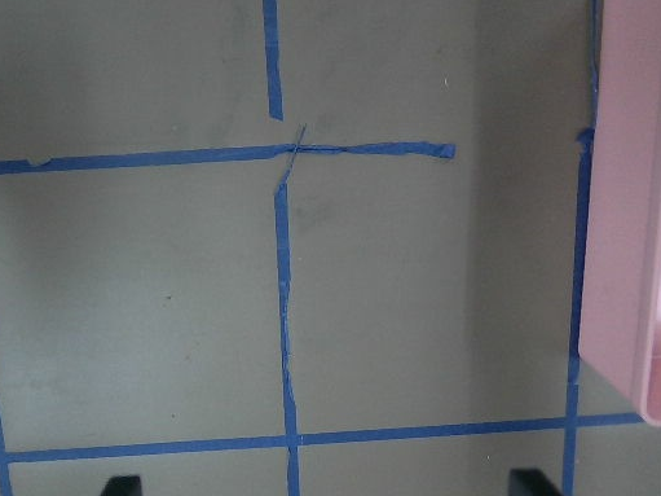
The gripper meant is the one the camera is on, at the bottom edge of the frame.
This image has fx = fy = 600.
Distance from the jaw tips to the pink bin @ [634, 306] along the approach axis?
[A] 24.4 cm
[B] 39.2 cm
A
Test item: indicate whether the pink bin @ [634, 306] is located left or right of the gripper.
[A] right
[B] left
A
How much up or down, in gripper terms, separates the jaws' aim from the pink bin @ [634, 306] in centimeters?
up by 0.9 cm
